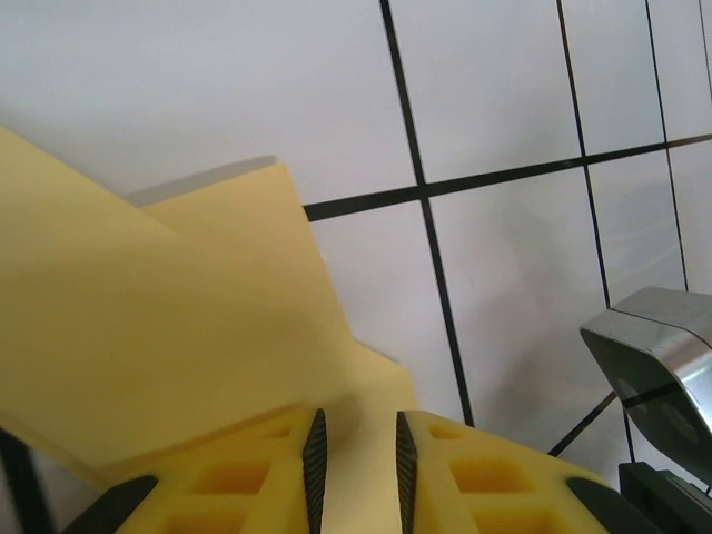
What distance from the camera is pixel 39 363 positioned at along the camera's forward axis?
6.6 centimetres

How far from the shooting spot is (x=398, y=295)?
0.116 meters

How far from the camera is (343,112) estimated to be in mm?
108

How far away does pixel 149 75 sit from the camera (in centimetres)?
8.1

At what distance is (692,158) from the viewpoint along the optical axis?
0.268 meters

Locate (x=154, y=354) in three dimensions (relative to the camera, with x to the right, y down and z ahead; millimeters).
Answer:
(-34, 15, 75)

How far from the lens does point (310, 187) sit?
0.101 meters

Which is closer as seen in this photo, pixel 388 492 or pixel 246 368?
pixel 246 368

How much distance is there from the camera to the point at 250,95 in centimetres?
9.3

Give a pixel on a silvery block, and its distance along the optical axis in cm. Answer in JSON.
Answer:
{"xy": [656, 356], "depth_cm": 9.3}

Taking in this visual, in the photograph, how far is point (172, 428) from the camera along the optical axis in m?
0.077

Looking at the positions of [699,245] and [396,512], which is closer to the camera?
[396,512]

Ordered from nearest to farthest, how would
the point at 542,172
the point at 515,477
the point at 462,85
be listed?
1. the point at 515,477
2. the point at 462,85
3. the point at 542,172

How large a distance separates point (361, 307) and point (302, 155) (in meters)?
0.039

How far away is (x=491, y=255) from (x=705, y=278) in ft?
0.721

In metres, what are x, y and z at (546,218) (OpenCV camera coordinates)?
(0.071, -0.019, 0.162)

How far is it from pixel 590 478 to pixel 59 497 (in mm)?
82

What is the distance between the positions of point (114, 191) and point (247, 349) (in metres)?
0.038
